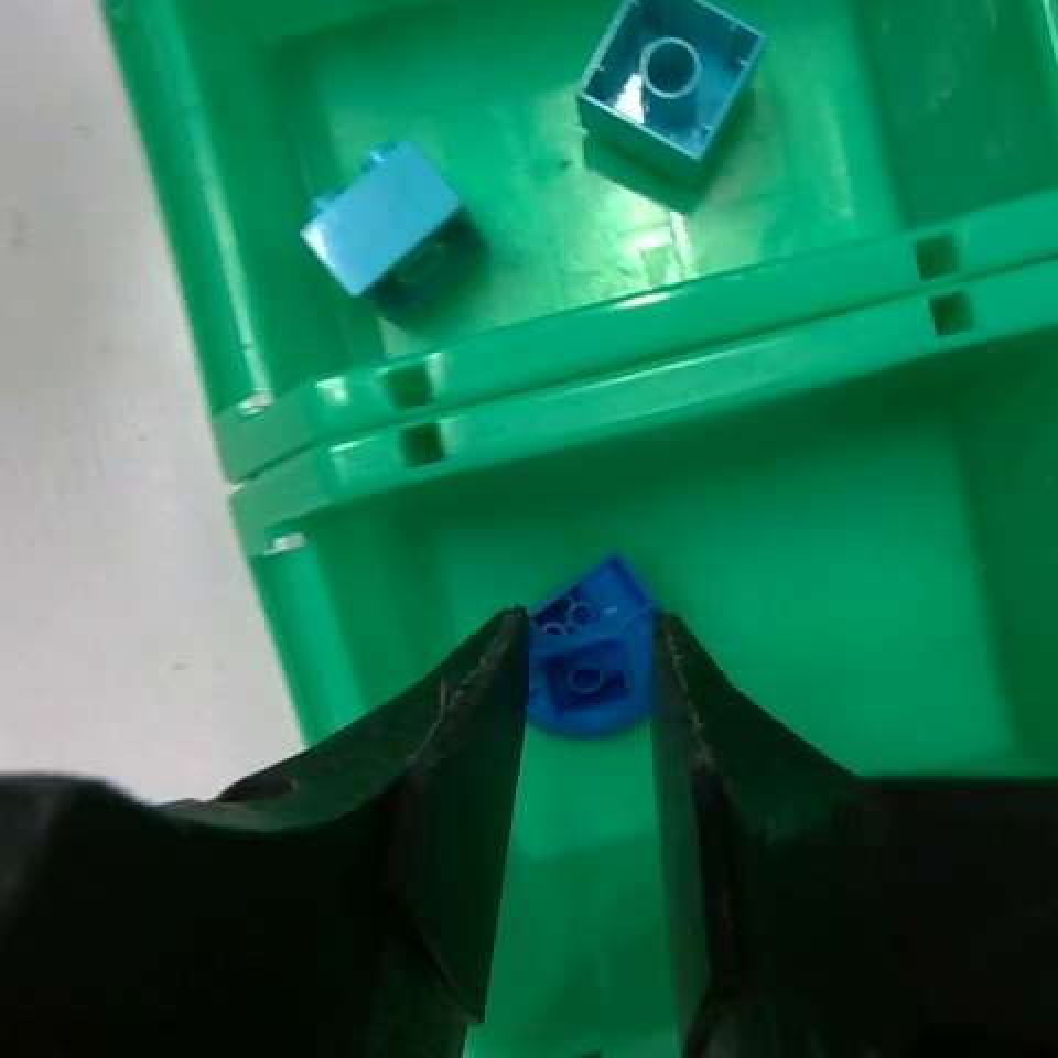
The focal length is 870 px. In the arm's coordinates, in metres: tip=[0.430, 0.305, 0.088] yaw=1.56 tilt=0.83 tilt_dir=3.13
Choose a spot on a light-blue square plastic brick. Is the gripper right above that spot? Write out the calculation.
Light-blue square plastic brick: at (395, 232)
Spot straight below the gripper: (599, 592)
Gap right in the picture: about -0.042 m
Gap up in the picture: about 0.081 m
Picture right, in the arm's axes = (cos(yaw), sin(yaw)) = (cos(1.56), sin(1.56)) = (0.011, 1.000)
Picture up, in the arm's axes = (-sin(yaw), cos(yaw)) = (-1.000, 0.011)
Move = gap right * picture right + gap up * picture up = -0.042 * (0.011, 1.000) + 0.081 * (-1.000, 0.011) = (-0.081, -0.041) m
Goal = tip + move = (0.430, 0.305) + (-0.081, -0.041) = (0.349, 0.264) m
Length of the move = sqrt((-0.081)^2 + (-0.041)^2) = 0.091 m
Lined up (within 0.02 m)? 0.091 >= 0.02, so no
